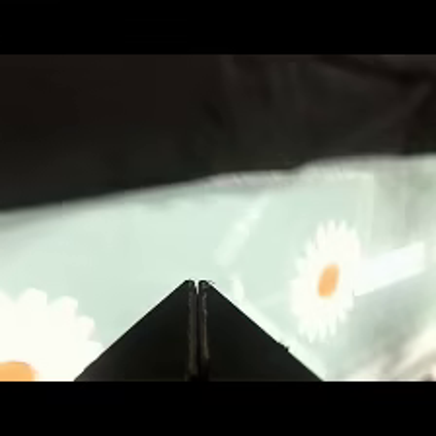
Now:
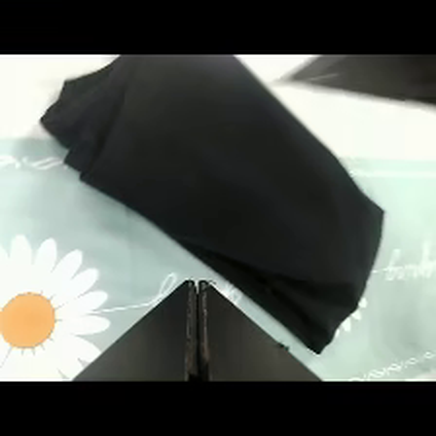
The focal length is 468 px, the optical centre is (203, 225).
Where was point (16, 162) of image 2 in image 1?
out of view
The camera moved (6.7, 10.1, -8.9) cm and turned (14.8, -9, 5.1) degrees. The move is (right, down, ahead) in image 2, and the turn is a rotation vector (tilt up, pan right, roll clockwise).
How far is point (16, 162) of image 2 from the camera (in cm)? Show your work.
In image 1: out of view, so can't triangulate
Estimated depth ~ 34.0 cm
